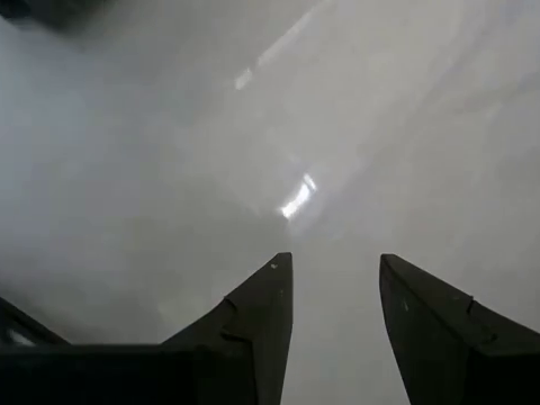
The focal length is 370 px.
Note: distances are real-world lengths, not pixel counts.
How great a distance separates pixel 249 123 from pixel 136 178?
3.00 inches

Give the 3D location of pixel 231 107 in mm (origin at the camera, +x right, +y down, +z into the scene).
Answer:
(-24, -60, 234)

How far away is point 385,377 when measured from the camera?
253 millimetres

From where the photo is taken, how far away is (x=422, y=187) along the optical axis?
0.842ft

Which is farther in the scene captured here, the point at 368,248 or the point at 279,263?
the point at 368,248

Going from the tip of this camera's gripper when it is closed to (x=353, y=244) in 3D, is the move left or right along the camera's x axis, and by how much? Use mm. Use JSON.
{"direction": "right", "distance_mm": 38}

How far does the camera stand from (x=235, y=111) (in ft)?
0.77

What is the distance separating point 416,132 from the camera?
0.26 metres

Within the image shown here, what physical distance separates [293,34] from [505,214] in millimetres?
210

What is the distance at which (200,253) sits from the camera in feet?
0.76

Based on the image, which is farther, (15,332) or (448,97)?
(448,97)

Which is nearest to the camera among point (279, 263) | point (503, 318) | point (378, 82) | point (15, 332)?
point (503, 318)

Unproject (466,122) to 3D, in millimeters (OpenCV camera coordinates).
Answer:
(148, -61, 262)

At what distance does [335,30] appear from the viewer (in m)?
0.24

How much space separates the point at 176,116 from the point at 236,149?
0.04 meters

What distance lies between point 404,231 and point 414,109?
3.47 inches

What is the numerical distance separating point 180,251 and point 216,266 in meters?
0.02

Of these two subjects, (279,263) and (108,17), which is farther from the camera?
(108,17)

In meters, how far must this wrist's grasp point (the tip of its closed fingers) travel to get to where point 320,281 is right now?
0.14

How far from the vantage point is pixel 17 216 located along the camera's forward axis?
0.22 meters

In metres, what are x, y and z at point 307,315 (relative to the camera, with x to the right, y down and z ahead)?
(0.026, 0.076, 0.244)

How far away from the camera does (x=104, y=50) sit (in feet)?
0.73

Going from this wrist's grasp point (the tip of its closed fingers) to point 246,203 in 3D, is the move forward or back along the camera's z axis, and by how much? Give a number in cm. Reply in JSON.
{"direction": "forward", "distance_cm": 12.9}

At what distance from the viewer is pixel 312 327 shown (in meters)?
0.24

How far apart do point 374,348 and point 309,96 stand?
0.18 metres

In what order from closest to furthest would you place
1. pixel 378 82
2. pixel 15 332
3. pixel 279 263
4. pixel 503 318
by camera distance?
pixel 503 318
pixel 279 263
pixel 15 332
pixel 378 82

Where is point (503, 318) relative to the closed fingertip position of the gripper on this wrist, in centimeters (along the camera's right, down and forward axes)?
(2.3, 0.2, -4.4)
